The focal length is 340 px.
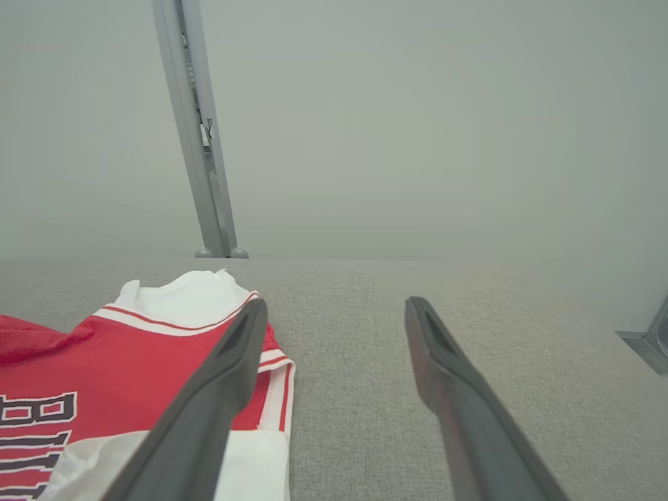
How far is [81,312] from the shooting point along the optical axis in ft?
1.072

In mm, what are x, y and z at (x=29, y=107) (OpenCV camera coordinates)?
(-573, -270, 641)

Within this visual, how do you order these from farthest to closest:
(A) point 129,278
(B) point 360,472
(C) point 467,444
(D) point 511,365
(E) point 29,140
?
(E) point 29,140 → (A) point 129,278 → (D) point 511,365 → (B) point 360,472 → (C) point 467,444

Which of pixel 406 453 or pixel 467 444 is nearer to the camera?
pixel 467 444

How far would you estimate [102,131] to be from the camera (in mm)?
656

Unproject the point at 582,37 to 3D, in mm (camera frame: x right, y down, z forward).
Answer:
(384, -330, 541)

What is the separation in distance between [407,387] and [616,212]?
25.48 inches

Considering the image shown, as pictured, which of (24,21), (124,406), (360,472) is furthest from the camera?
(24,21)

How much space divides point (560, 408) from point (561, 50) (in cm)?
56.4

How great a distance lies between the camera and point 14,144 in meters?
0.672

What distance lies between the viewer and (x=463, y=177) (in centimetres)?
65.3

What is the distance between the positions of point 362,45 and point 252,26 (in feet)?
0.596

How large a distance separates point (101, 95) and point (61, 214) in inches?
11.24

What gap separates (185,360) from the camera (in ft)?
0.845

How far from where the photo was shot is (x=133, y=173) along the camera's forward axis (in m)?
0.690

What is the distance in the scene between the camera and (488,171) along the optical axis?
2.109 feet

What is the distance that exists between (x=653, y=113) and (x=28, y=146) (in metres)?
1.142

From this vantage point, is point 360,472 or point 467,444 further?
point 360,472

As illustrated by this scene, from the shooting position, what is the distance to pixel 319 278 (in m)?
0.406

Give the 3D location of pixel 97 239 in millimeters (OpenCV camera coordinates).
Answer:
(-528, -26, 758)

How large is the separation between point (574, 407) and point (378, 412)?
5.81 inches

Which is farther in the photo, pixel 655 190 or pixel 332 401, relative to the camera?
pixel 655 190

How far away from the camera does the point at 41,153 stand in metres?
0.678
